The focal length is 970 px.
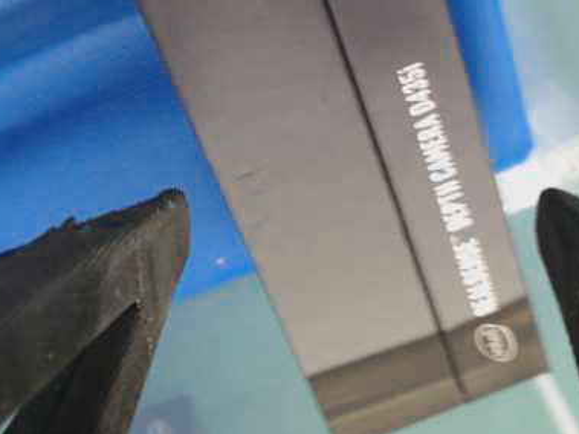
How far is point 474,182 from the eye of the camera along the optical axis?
18.1 centimetres

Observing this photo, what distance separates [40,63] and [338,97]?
12.0cm

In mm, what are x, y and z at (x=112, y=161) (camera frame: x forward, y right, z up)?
(280, -50, 16)

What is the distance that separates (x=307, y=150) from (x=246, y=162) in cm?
1.1

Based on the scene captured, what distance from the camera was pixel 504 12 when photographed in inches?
10.12

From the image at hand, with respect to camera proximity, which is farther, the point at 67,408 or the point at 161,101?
the point at 161,101

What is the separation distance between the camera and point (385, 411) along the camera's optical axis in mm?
204

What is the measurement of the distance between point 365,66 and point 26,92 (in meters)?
0.13

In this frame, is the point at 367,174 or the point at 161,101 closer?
the point at 367,174

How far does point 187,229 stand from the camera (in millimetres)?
169

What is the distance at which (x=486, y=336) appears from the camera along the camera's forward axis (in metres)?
0.20

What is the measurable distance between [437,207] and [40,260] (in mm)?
82

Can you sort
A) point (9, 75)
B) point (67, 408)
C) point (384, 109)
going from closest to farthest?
point (67, 408)
point (384, 109)
point (9, 75)

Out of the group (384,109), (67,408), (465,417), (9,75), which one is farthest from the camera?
(9,75)

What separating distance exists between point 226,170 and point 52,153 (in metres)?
0.12

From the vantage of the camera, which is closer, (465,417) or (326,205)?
(326,205)

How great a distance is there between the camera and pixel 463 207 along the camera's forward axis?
0.18 m

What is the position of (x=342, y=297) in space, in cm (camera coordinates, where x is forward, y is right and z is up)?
(19.1, 1.0, -1.6)

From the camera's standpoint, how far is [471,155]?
0.18m

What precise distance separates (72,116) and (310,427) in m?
0.11

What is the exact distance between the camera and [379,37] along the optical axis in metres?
0.17

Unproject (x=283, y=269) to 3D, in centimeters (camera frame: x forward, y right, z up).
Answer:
(18.7, -0.1, -1.0)

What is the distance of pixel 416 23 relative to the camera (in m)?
0.17
